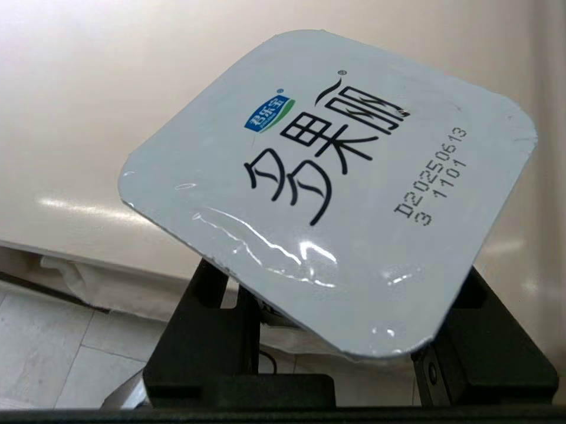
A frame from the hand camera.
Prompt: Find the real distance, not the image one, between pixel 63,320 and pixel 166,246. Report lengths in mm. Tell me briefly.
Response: Estimated: 1116 millimetres.

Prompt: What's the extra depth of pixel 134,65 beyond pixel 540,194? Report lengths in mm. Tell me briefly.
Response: 127 millimetres, approximately.

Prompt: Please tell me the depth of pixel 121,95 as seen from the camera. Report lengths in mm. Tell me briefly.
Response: 369 millimetres or so.

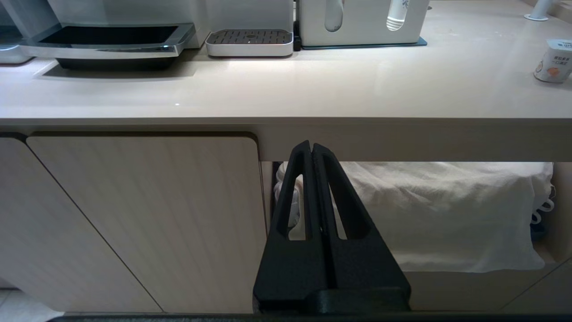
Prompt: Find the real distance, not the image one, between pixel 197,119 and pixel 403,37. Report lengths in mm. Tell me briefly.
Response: Estimated: 503 millimetres.

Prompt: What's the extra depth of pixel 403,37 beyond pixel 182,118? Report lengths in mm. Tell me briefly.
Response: 193 millimetres, approximately.

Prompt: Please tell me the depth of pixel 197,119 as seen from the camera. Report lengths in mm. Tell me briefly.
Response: 468 millimetres or so.

